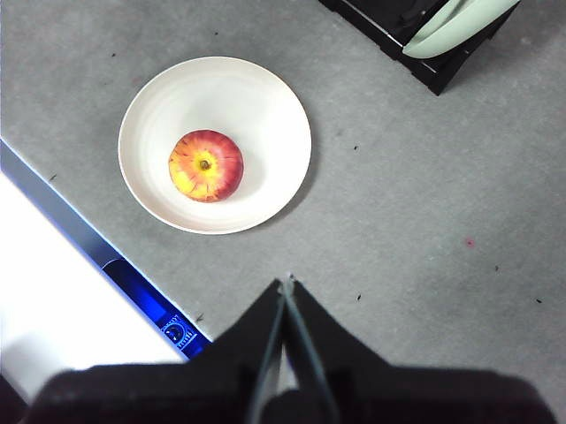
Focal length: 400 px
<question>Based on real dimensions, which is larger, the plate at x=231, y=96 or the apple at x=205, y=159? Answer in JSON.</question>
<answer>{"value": "plate"}</answer>
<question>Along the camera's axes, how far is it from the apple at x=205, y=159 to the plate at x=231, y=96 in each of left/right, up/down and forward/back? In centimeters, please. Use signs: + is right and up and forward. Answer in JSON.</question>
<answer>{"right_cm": 1.3, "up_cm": 8.1, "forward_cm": 7.6}</answer>
